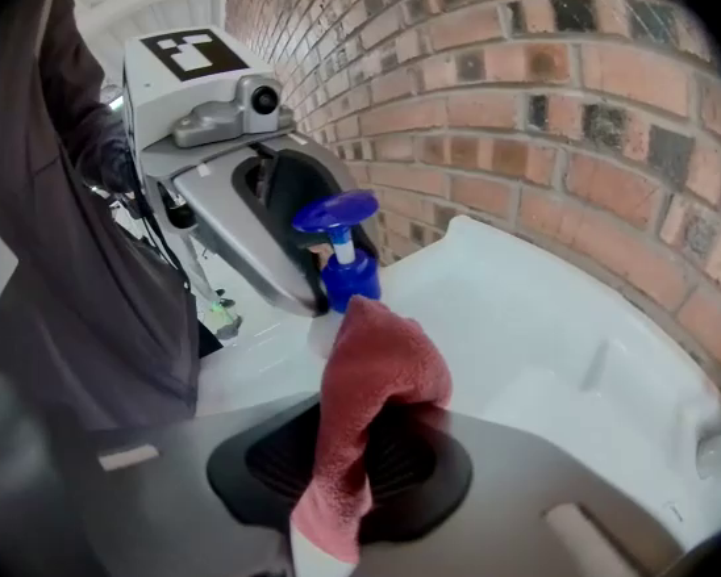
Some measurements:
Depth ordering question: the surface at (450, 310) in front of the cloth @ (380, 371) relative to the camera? No
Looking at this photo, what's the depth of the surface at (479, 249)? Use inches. ~11.4 inches
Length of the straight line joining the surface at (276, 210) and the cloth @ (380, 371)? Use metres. ~0.127 metres
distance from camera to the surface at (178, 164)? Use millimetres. ~64 millimetres
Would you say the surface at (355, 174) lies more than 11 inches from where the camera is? Yes
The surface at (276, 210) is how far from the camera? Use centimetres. ~13.2 centimetres
